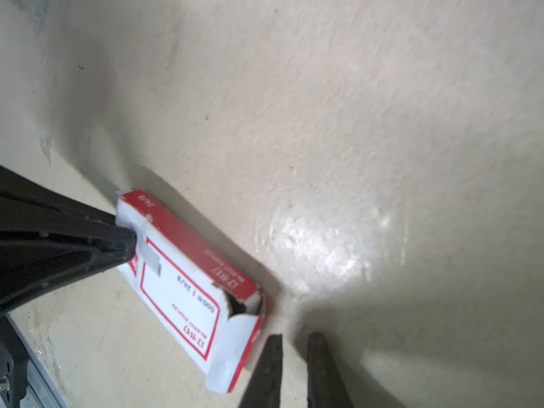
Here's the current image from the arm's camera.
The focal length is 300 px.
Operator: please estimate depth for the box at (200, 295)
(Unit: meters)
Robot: around 0.106 m
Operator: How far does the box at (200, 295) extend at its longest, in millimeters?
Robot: around 80 mm
